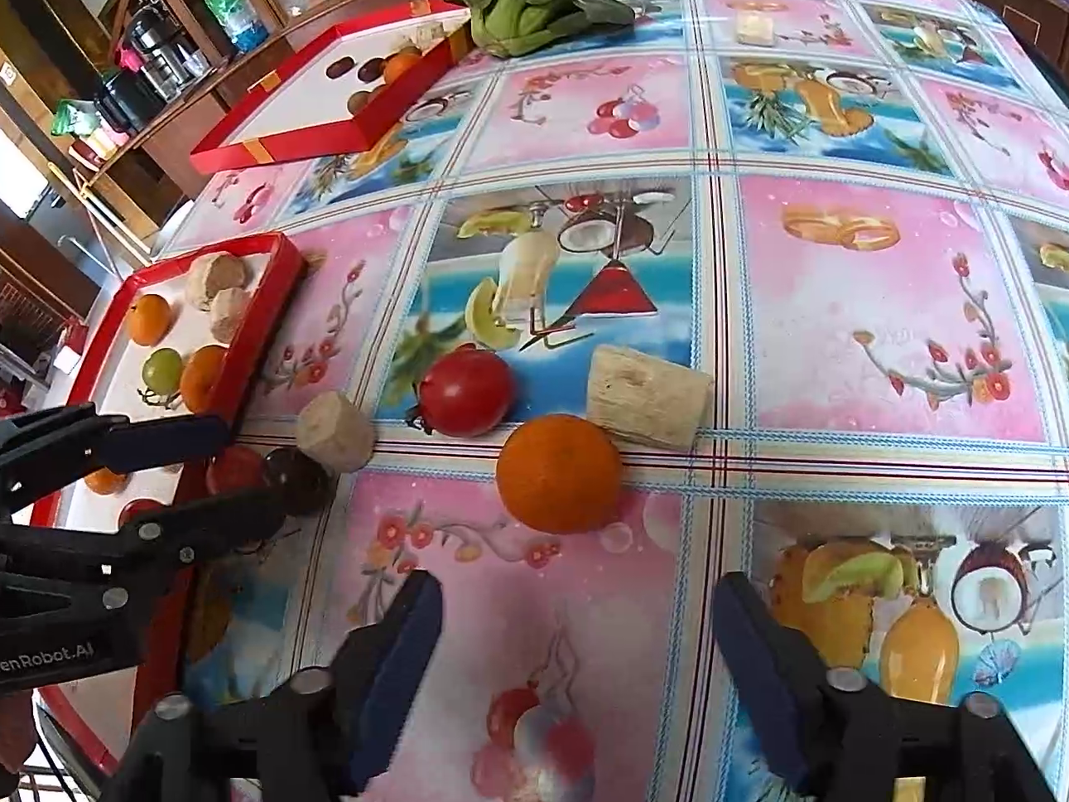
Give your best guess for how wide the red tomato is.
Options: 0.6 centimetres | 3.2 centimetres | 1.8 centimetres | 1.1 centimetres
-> 3.2 centimetres
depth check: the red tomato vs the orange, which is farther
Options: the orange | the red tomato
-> the red tomato
